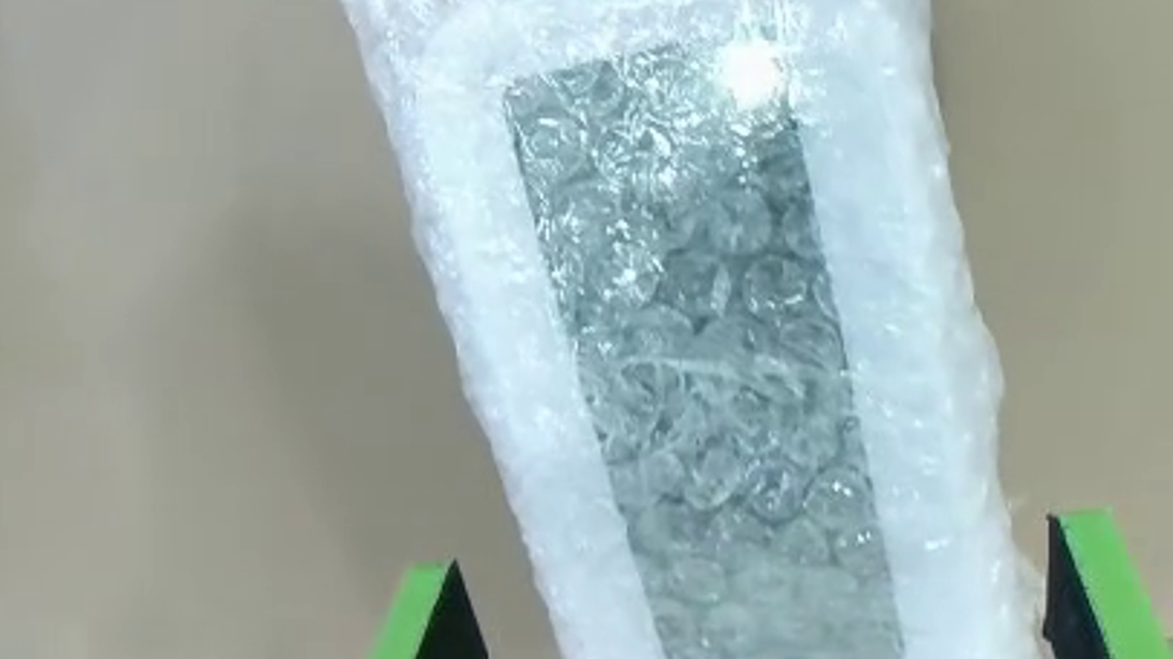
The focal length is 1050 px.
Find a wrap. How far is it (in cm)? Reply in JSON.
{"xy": [709, 339], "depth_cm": 15.4}
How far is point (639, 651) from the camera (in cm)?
17.0
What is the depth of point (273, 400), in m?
0.221
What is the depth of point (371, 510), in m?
0.227
